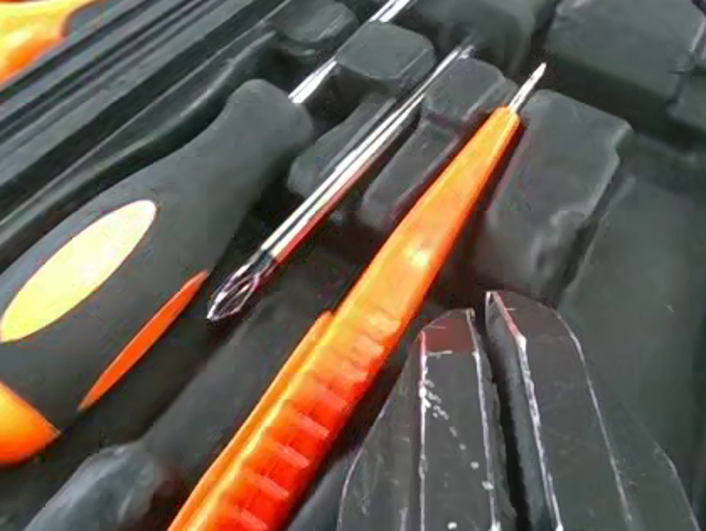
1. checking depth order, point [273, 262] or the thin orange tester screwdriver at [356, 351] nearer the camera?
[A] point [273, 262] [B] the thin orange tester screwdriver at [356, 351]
B
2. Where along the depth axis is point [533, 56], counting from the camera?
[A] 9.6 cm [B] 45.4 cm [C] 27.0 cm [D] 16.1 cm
D
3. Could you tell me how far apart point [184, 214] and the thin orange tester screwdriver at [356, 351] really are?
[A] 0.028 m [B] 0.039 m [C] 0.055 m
B
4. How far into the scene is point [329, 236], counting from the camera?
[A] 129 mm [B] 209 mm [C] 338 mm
A
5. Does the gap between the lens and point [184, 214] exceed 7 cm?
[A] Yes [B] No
A
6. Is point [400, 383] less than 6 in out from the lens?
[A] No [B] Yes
B
